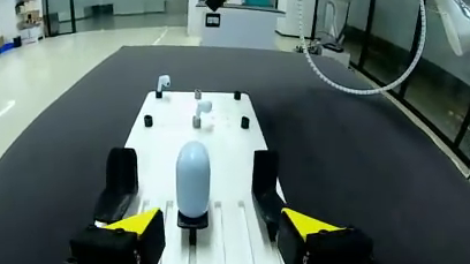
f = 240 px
Physically, the blue earbud case is about 2.0 inches in length.
From the viewpoint of this photo, the stand is 6.4 inches away.
The depth of the blue earbud case is 5.9 inches.
The real-world width of the blue earbud case is close to 0.8 inches.
